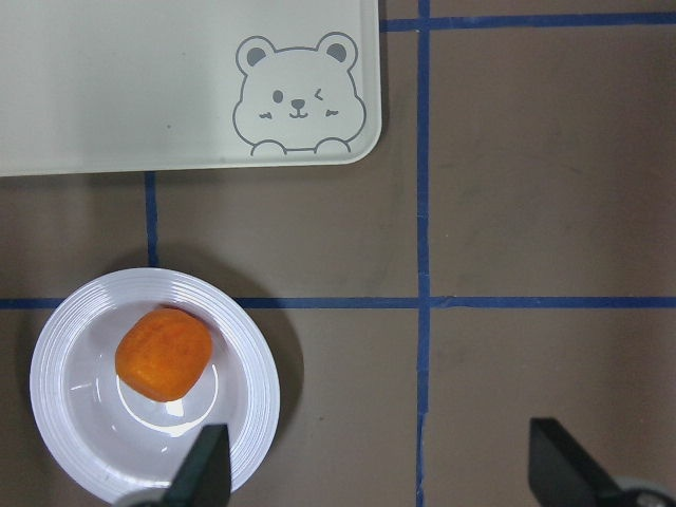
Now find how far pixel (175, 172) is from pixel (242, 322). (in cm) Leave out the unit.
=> 14.7
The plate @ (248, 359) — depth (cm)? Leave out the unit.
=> 42.3
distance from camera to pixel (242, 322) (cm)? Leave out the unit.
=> 41.9
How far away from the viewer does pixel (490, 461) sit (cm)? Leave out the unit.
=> 44.7
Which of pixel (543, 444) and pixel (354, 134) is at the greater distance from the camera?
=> pixel (354, 134)
